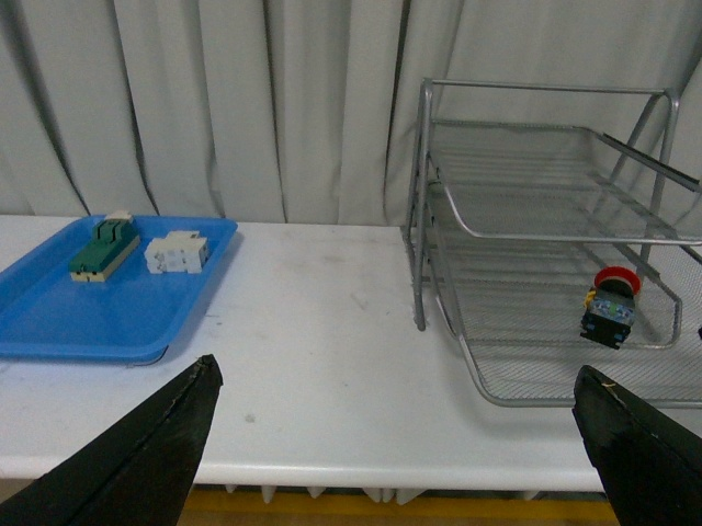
How far does the spot near (610, 309) lie from the point of view of this shot? Answer in cm. Say it as you would aloud. -> Thirty-seven centimetres
Checking: how far is the surface at (162, 15) from my camera right now? Answer in cm. Say it as you would aloud. -> Fifty-eight centimetres
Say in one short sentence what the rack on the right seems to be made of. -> The rack seems to be made of metal wire and mesh.
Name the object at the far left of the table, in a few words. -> a blue tray
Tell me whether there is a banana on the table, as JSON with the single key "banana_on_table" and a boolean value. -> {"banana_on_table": false}
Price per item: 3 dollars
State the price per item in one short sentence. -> The price per item is 3 dollars.
In terms of distance from the camera, by what margin does the surface at (573, 130) exceed the surface at (282, 418)? Answer in cm. Say it as you would aloud. -> Twenty-four centimetres
between the surface at (466, 466) and the surface at (136, 491) which is further from camera -> The surface at (466, 466)
